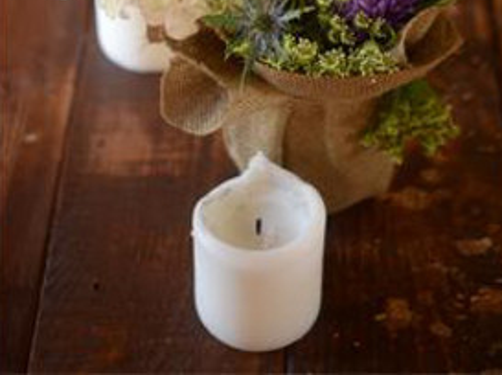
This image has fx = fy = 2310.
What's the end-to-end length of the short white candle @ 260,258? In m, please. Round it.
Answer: Approximately 0.1 metres
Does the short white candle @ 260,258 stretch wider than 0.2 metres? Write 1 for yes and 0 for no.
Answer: 0
